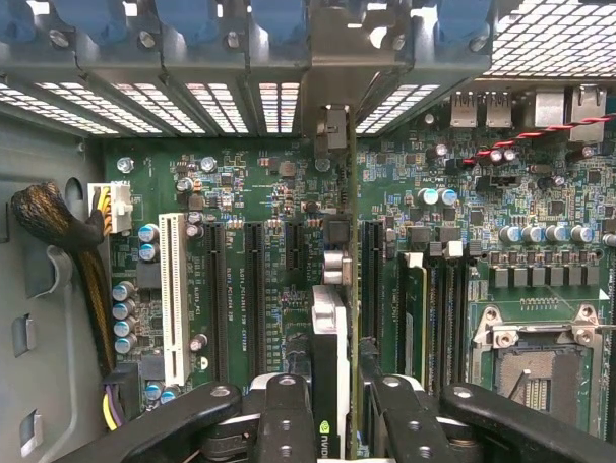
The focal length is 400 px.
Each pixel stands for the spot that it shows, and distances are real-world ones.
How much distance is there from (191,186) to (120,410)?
109mm

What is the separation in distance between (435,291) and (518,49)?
120 mm

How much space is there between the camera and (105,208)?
0.570 ft

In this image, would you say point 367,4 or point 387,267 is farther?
point 387,267

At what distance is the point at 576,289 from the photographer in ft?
0.72

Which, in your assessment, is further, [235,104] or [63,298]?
[63,298]

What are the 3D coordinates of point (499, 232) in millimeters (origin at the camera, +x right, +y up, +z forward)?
(103, -1, 215)

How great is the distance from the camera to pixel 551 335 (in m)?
0.22

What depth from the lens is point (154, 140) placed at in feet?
0.66

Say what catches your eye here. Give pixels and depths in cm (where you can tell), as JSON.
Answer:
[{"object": "gpu", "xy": [329, 339]}, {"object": "motherboard", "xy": [288, 213], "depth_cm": 20.8}]

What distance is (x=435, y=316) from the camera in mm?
214

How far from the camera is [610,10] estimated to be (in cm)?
11.4

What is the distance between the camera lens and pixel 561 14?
4.57 inches

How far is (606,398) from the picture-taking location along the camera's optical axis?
227mm

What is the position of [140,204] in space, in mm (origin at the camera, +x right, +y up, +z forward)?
(-85, 14, 203)

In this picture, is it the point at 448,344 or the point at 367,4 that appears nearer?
the point at 367,4

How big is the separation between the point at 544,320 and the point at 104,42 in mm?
239

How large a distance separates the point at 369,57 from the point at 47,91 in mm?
92
